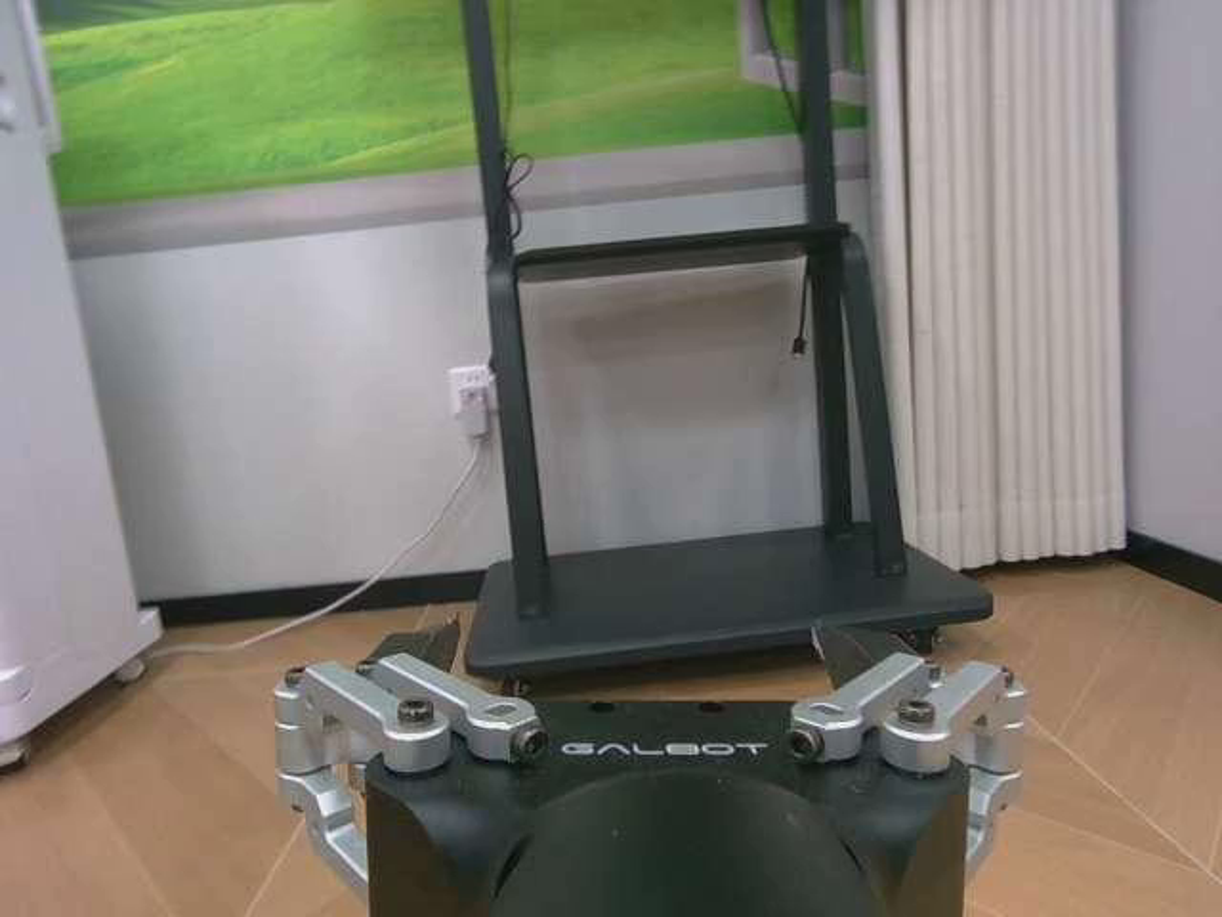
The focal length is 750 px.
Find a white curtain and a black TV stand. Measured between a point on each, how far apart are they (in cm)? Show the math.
White curtain: pixel (1003, 266), depth ≈ 118.3 cm
Black TV stand: pixel (716, 585), depth ≈ 111.7 cm
Offset in the image plane ≈ 68.2 cm
Depth offset = 118.3 - 111.7 = 6.6 cm
Straight-line distance = √(offset in the image plane² + depth offset²) = √(68.2² + 6.6²) = 68.5 cm
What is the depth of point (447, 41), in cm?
125.2
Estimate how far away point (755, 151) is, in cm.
129.1
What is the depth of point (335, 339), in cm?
133.1
